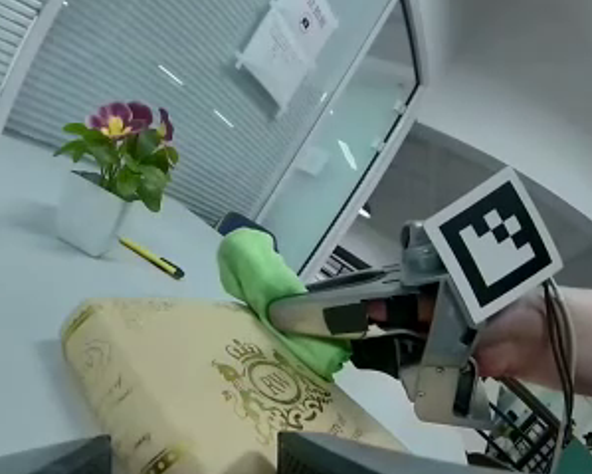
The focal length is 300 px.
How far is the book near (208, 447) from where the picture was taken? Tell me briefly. Somewhere near 0.085 m.
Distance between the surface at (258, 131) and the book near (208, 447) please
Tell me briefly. Somewhere around 1.177 m.
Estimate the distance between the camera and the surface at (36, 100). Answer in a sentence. It's roughly 0.498 m from the lens.
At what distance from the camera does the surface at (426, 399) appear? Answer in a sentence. The surface at (426, 399) sits about 0.184 m away.
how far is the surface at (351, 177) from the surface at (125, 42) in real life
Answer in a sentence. The distance is about 1.667 m.
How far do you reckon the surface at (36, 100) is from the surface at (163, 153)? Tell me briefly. About 0.571 m.
